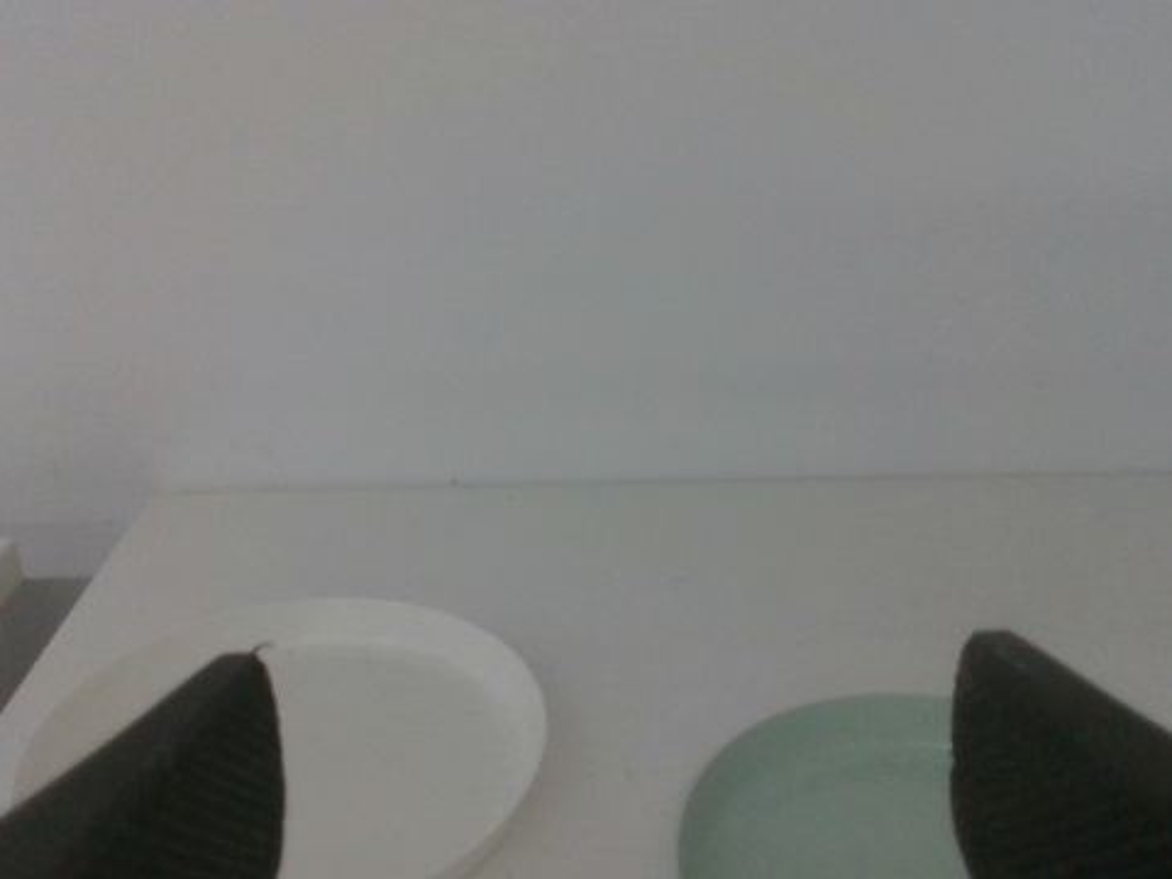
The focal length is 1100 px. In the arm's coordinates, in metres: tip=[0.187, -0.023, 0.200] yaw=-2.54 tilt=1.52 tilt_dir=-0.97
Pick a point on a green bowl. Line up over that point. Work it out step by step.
Green bowl: at (826, 782)
Spot straight below the gripper: below the image
Gap right in the image: about 0.100 m
Gap up in the image: about 0.237 m
Image right, in the arm's axes = (cos(yaw), sin(yaw)) = (cos(-2.54), sin(-2.54)) = (-0.824, -0.566)
Image up, in the arm's axes = (-sin(yaw), cos(yaw)) = (0.566, -0.824)
Move = gap right * image right + gap up * image up = 0.100 * (-0.824, -0.566) + 0.237 * (0.566, -0.824) = (0.052, -0.252) m
Target = tip + move = (0.187, -0.023) + (0.052, -0.252) = (0.239, -0.275) m
Distance to move = sqrt(0.052^2 + (-0.252)^2) = 0.257 m
Lined up before moving (within 0.02 m)? 0.257 >= 0.02, so no
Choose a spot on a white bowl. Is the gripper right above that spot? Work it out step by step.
White bowl: at (387, 731)
Spot straight below the gripper: below the image
Gap right in the image: about -0.073 m
Gap up in the image: about 0.268 m
Image right, in the arm's axes = (cos(yaw), sin(yaw)) = (cos(-2.54), sin(-2.54)) = (-0.824, -0.566)
Image up, in the arm's axes = (-sin(yaw), cos(yaw)) = (0.566, -0.824)
Move = gap right * image right + gap up * image up = -0.073 * (-0.824, -0.566) + 0.268 * (0.566, -0.824) = (0.212, -0.180) m
Target = tip + move = (0.187, -0.023) + (0.212, -0.180) = (0.399, -0.203) m
Distance to move = sqrt(0.212^2 + (-0.180)^2) = 0.278 m
Lined up (within 0.02 m)? 0.278 >= 0.02, so no
